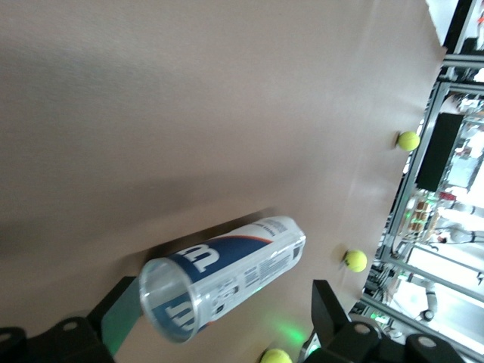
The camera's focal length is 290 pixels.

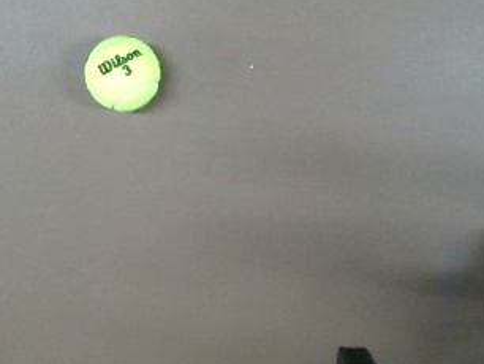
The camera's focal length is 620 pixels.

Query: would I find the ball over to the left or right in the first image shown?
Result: right
